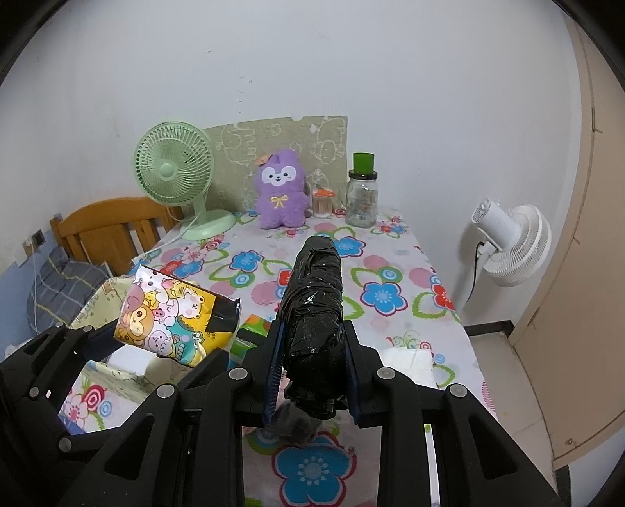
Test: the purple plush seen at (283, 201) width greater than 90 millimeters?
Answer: Yes.
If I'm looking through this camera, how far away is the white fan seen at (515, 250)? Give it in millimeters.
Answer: Looks like 517 millimeters.
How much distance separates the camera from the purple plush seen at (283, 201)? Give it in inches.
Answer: 23.1 inches, roughly.
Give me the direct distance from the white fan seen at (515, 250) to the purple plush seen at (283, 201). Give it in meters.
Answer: About 0.685 meters, straight-line.
